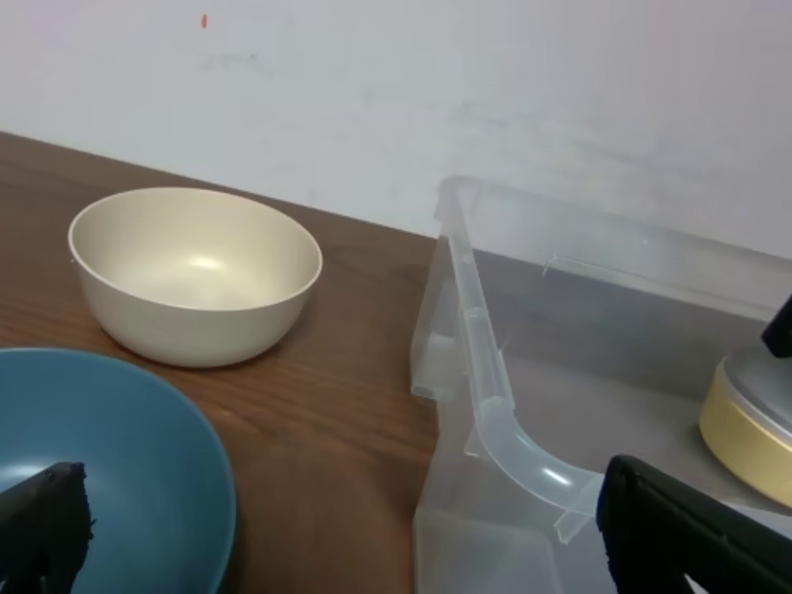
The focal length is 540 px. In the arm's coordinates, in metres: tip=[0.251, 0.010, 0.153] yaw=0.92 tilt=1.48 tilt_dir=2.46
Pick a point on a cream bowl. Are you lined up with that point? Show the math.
Cream bowl: at (200, 264)
Spot straight below the gripper: below the picture
Offset right in the picture ≈ -0.074 m
Offset up in the picture ≈ 0.325 m
Picture right, in the arm's axes = (cos(yaw), sin(yaw)) = (cos(0.92), sin(0.92)) = (0.606, 0.796)
Picture up, in the arm's axes = (-sin(yaw), cos(yaw)) = (-0.796, 0.606)
Move = offset right × picture right + offset up × picture up = -0.074 × (0.606, 0.796) + 0.325 × (-0.796, 0.606) = (-0.304, 0.138) m
New position = tip + move = (0.251, 0.010) + (-0.304, 0.138) = (-0.053, 0.148) m
Length of the move = √((-0.304)² + 0.138²) = 0.334 m
Lined up (within 0.02 m)? 0.334 ≥ 0.02, so no
